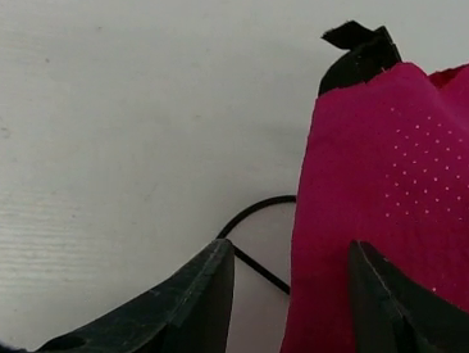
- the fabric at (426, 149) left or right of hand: Right.
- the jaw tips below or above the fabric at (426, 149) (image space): Below.
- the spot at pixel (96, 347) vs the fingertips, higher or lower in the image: Lower.
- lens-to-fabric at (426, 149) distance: 0.16 m.
